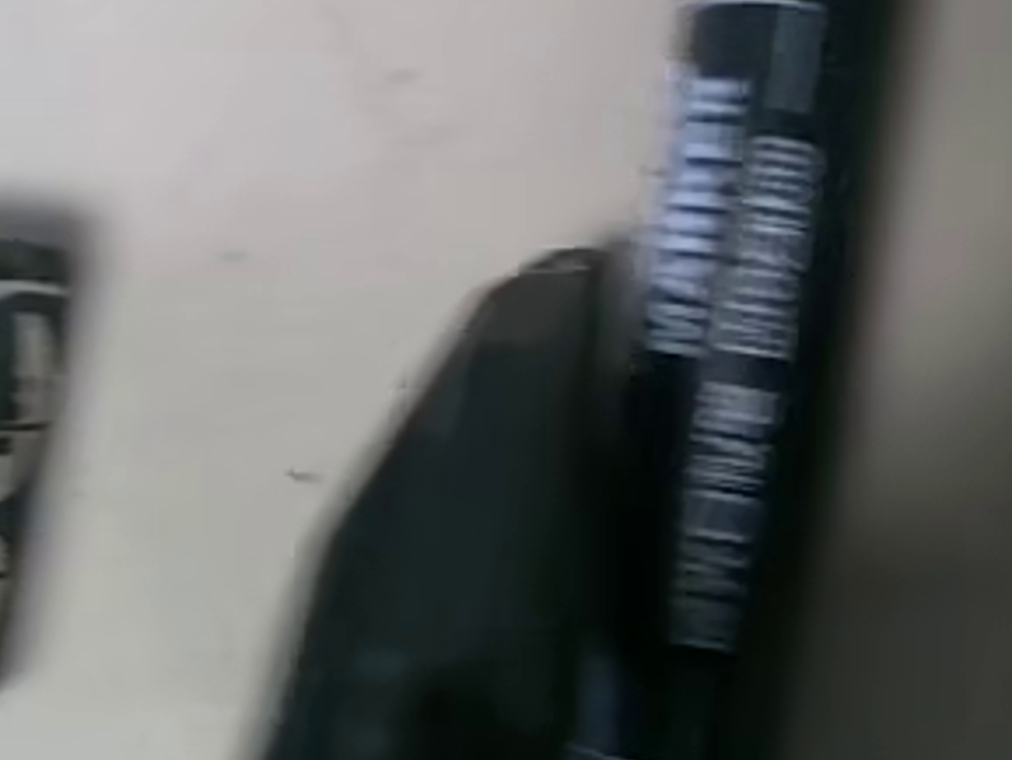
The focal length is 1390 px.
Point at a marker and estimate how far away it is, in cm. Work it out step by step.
Position in the image: (747, 253)
Edge pixels: (638, 284), (846, 318)
Span in pixels = √((846 - 638)² + (318 - 284)²) = 211 px
Actual span ≈ 1.9 cm
Distance = focal length × actual span / span in pixels = 1390 × 1.9 / 211 = 12.5 cm
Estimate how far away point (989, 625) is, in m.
0.122
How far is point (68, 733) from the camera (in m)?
0.126
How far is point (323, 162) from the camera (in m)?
0.131
